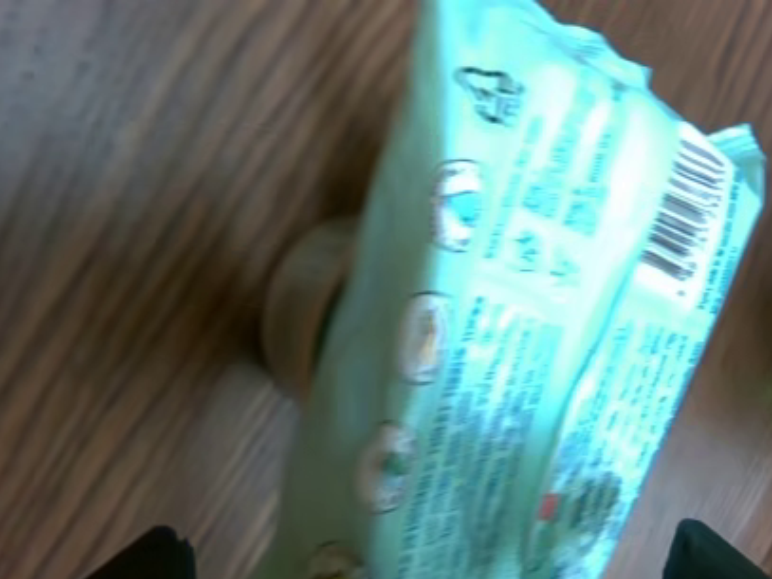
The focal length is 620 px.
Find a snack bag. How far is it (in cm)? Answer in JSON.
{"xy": [556, 224], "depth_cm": 9.7}
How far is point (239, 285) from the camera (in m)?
0.18
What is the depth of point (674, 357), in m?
0.11
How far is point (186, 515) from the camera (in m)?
0.19
